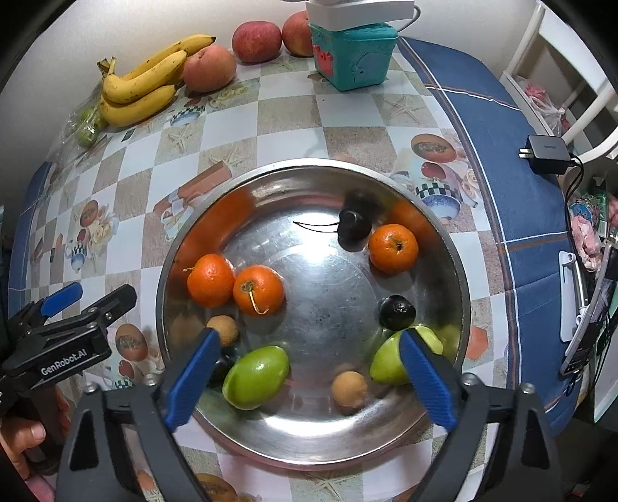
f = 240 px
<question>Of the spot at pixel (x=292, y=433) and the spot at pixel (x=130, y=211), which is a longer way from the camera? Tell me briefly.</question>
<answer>the spot at pixel (x=130, y=211)</answer>
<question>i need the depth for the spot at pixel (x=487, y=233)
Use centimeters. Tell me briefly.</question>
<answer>Roughly 18.1 cm.</answer>
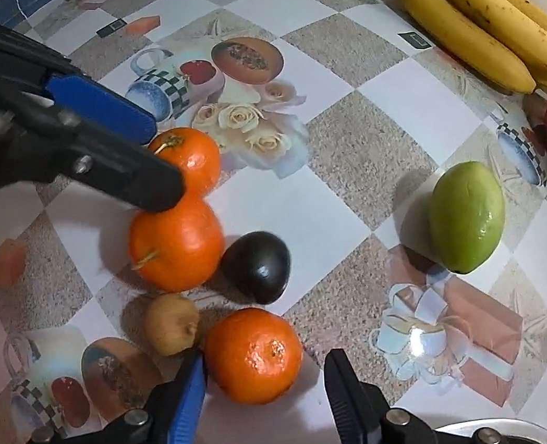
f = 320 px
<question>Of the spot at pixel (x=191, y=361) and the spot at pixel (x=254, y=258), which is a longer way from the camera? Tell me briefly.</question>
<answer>the spot at pixel (x=254, y=258)</answer>
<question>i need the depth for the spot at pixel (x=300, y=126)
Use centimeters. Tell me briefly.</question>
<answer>Roughly 17.0 cm.</answer>
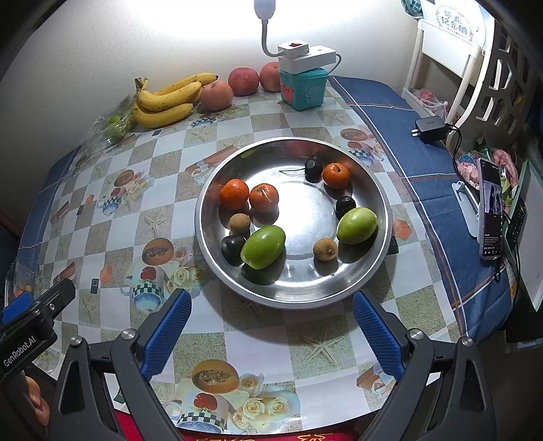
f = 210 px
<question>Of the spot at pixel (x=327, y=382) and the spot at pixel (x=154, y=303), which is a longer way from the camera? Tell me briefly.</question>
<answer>the spot at pixel (x=154, y=303)</answer>
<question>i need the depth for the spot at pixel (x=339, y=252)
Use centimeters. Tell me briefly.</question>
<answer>Roughly 23.8 cm.</answer>
